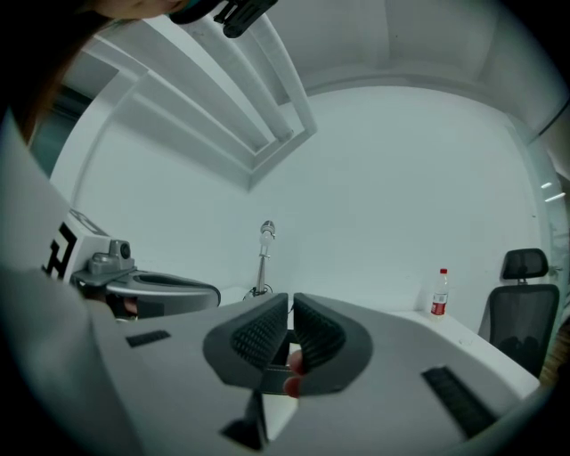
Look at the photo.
Q1. Do you think pixel (349, 173) or pixel (322, 119) is closer to the camera?
A1. I'd say pixel (349, 173).

Q2. Do you think pixel (356, 267) or pixel (274, 111) is closer to the camera?
A2. I'd say pixel (356, 267).

Q3. Along the viewing direction, how far away is pixel (208, 129)? Roughly is fine.
A3. Looks like 67 centimeters.

Q4. How long would a straight line from pixel (231, 295) to pixel (208, 129) be? Roughly is fine.
A4. I get 102 centimeters.

Q5. I want to know how far pixel (325, 255) is from the camera. Roughly is fine.
A5. About 68 centimeters from the camera.

Q6. What is the depth value of pixel (231, 295)? Roughly is fine.
A6. Looks like 67 centimeters.

Q7. Measure pixel (322, 119) to pixel (274, 111), straight line. Roughly is fine.
A7. Around 37 centimeters.

